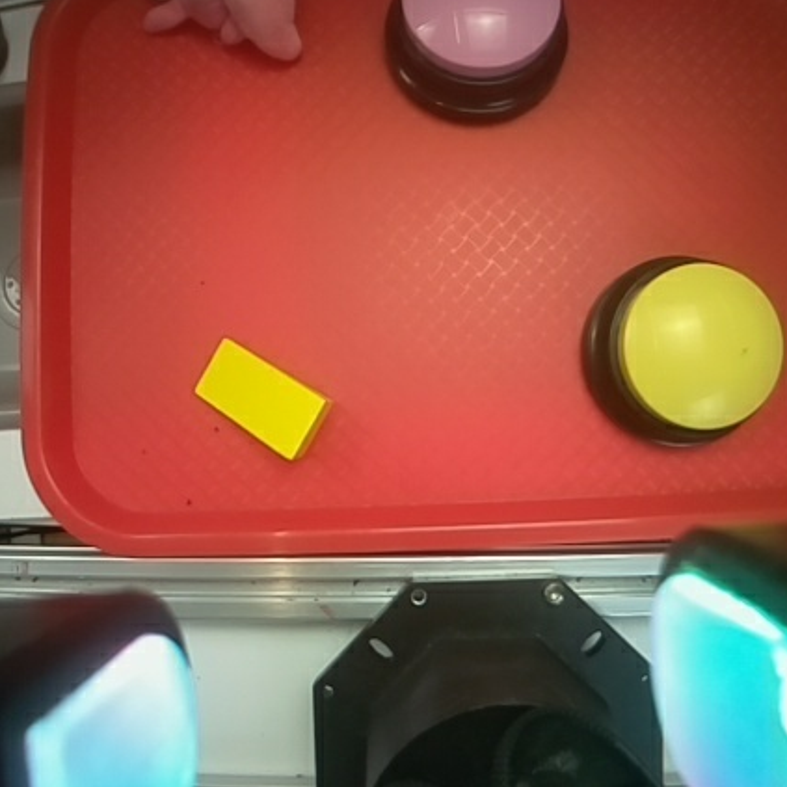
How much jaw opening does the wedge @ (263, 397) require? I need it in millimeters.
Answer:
36 mm
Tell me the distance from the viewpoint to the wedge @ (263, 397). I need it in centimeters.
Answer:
About 31.9 cm.
